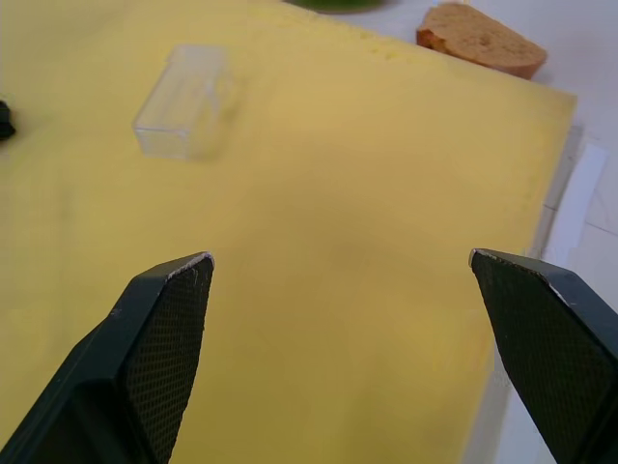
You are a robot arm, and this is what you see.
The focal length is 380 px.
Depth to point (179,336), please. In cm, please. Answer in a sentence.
From where the picture was taken, point (179,336) is about 7.6 cm away.

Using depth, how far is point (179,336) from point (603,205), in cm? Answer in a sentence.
A string stretched from point (179,336) to point (603,205) would measure 27.5 cm.

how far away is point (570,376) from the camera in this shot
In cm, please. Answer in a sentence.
From the viewpoint of this photo, point (570,376) is 6.5 cm away.

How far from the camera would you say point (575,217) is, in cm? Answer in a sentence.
From the viewpoint of this photo, point (575,217) is 23.4 cm away.

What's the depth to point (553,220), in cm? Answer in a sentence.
Seen from the camera, point (553,220) lies at a depth of 22.9 cm.

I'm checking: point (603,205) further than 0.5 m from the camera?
No

